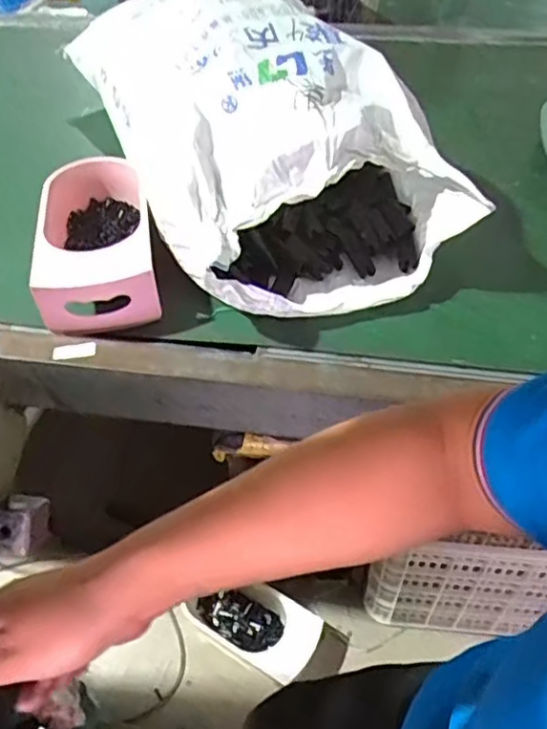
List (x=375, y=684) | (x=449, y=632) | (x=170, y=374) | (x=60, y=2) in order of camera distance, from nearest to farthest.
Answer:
(x=375, y=684) < (x=170, y=374) < (x=449, y=632) < (x=60, y=2)

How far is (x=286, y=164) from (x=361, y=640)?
104.4 centimetres

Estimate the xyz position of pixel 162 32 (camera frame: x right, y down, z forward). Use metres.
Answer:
(-0.170, -0.508, 0.959)

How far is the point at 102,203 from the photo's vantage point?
3.249 ft

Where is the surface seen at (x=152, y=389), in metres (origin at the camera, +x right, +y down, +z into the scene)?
(-0.150, 0.031, 0.782)

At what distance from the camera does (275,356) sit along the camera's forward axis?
78.6 centimetres

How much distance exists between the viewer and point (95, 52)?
3.771 feet

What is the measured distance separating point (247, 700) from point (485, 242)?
38.28 inches

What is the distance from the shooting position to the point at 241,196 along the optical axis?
78.1 centimetres

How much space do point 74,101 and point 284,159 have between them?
74.3 cm

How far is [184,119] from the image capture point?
2.571ft

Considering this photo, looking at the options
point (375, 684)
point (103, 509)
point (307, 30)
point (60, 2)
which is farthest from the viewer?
point (60, 2)

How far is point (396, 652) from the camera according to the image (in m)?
1.355

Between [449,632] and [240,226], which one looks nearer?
[240,226]

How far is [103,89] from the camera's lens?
1.076 meters

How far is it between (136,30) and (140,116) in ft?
0.798

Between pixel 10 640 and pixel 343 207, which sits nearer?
pixel 10 640

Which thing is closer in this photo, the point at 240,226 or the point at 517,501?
the point at 517,501

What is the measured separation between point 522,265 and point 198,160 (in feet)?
1.789

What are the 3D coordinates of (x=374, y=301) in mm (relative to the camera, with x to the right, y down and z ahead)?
(135, -84, 840)

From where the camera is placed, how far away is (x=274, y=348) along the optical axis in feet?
2.624

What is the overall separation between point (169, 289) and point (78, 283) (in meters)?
0.130

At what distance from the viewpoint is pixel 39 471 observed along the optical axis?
1.479 m
